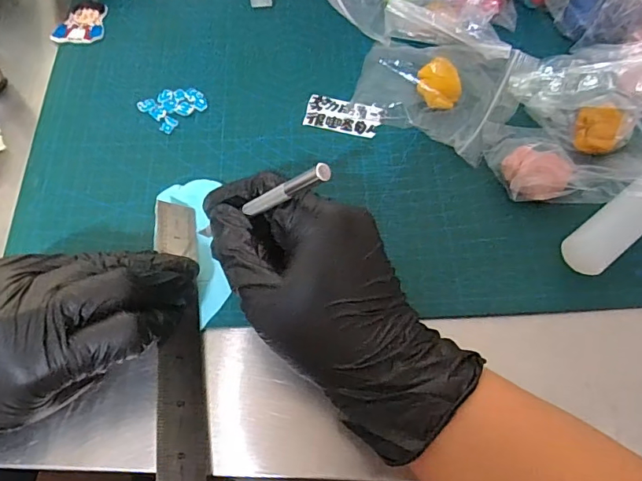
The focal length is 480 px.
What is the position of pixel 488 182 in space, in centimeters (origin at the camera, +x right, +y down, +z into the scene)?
(11.5, -4.0, 32.7)

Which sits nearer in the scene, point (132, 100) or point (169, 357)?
point (169, 357)

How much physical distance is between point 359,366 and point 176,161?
0.679 feet

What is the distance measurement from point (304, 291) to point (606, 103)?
0.816 ft

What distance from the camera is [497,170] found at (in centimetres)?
31.6

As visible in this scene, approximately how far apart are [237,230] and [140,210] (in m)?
0.11

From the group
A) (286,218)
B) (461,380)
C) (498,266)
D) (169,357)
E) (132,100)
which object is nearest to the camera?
(461,380)

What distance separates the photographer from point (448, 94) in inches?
13.52

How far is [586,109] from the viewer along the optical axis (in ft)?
1.07

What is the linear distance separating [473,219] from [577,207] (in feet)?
0.21

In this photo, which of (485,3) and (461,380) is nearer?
(461,380)

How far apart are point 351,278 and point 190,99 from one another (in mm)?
218

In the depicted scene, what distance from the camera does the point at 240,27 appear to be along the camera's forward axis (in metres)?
0.39

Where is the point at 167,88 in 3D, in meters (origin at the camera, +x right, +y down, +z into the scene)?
(-0.116, -0.116, 0.362)

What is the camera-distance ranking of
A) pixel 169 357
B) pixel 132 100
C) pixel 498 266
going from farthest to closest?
1. pixel 132 100
2. pixel 498 266
3. pixel 169 357

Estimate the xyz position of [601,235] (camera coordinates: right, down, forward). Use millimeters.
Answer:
(164, -3, 279)

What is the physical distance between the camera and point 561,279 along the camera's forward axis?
0.29 metres

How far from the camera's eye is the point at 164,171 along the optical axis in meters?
0.33

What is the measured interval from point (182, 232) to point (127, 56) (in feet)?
0.57

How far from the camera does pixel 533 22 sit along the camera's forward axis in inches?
15.46

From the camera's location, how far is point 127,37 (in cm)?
38.9

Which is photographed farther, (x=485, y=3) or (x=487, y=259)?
(x=485, y=3)

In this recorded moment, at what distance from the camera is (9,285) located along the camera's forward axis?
0.731ft
